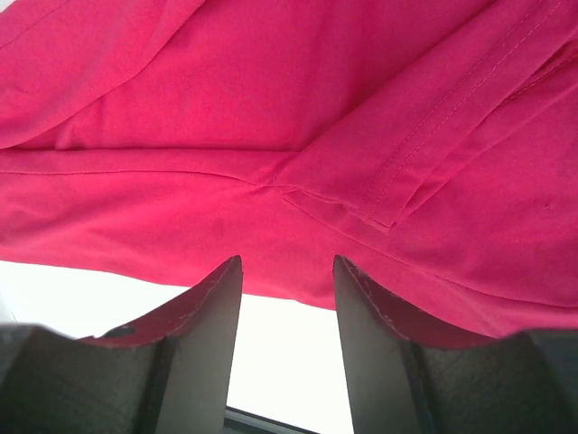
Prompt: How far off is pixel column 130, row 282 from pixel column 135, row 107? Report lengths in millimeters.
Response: 170 mm

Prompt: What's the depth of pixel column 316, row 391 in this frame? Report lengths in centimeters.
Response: 31.4 cm

